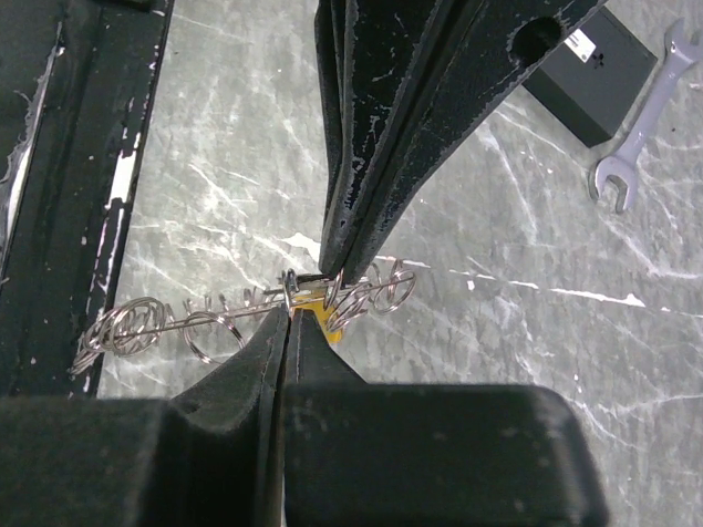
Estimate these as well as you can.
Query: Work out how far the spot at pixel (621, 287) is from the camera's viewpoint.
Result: 43.6 cm
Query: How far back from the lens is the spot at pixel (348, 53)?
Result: 9.2 cm
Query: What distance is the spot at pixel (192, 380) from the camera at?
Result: 30.4 cm
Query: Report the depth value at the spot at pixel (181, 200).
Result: 31.4 cm
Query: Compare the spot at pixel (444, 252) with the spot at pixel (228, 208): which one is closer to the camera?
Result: the spot at pixel (228, 208)
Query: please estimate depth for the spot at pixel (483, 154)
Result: 40.1 cm
